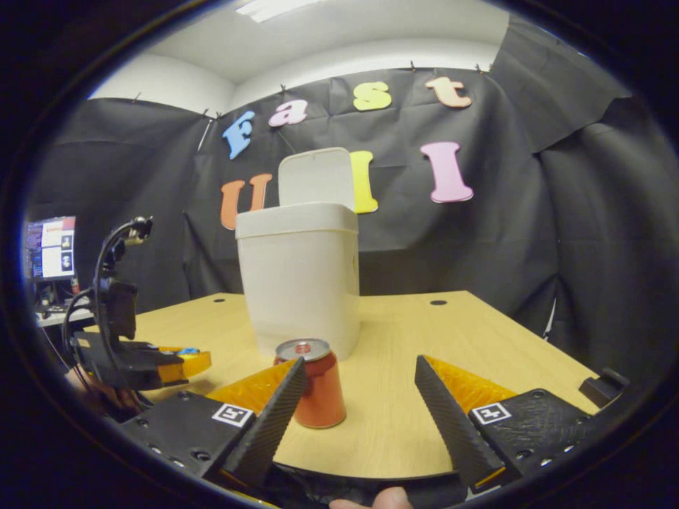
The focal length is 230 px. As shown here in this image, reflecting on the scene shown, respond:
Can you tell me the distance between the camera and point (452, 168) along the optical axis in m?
0.742

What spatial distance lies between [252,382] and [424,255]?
80.4 cm

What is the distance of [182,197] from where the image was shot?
1.083 meters

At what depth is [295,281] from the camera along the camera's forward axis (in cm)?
35.2

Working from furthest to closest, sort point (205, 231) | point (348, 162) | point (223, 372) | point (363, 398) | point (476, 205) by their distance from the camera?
point (205, 231)
point (476, 205)
point (348, 162)
point (223, 372)
point (363, 398)

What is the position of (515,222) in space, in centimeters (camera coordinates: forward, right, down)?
(67.1, 67.3, -15.2)

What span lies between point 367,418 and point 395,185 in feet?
2.807

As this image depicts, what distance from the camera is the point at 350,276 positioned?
16.25 inches

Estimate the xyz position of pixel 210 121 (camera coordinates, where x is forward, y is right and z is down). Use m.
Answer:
(1.186, -0.991, -1.114)

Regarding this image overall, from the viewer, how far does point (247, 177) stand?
1.059m

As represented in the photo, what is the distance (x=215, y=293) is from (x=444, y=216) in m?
1.221

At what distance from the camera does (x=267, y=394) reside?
94mm

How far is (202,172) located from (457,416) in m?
1.571

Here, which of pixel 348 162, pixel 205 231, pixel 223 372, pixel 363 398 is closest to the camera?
pixel 363 398

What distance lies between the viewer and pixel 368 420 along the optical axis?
0.619 feet

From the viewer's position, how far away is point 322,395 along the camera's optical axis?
0.567 feet

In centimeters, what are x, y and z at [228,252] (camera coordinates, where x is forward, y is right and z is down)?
(106.6, -57.7, -1.5)

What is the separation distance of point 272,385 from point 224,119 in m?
1.759

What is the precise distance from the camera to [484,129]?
678 millimetres

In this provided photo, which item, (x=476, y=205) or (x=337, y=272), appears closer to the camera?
(x=337, y=272)

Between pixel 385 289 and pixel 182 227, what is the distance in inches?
46.87

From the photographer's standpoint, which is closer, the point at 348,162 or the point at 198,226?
the point at 348,162

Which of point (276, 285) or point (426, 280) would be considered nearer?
point (276, 285)
